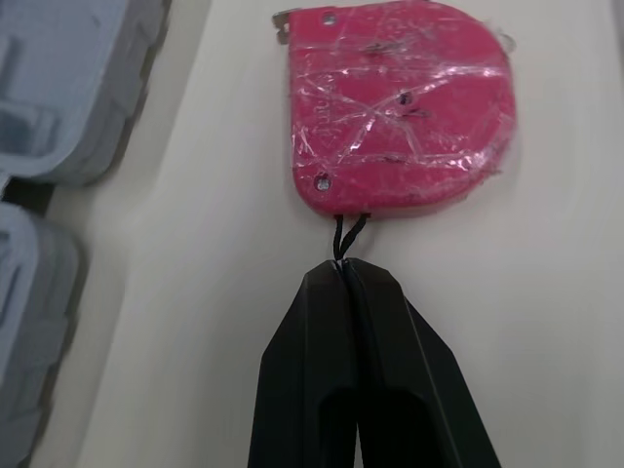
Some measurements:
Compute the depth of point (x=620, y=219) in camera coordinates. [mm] The depth is 100 mm.
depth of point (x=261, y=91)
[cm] It's 12.3 cm away.
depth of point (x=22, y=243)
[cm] Depth: 9.7 cm.
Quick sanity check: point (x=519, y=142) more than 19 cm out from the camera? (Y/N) N.
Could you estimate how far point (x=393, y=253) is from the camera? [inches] Point (x=393, y=253) sits about 4.2 in away.
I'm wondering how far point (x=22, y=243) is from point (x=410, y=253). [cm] They're about 10.2 cm apart.
